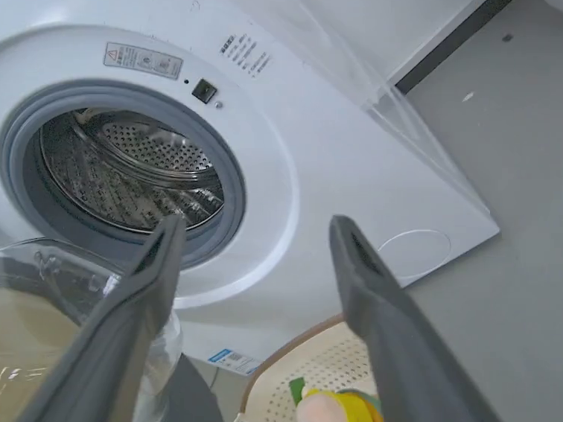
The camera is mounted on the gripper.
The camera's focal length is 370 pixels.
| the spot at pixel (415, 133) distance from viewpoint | 59.4 cm |
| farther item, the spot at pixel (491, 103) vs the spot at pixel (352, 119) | the spot at pixel (491, 103) |
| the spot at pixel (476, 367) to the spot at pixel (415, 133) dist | 35.1 cm |
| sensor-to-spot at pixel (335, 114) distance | 42.2 cm |
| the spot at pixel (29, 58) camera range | 37.5 cm |
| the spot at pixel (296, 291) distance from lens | 64.1 cm |
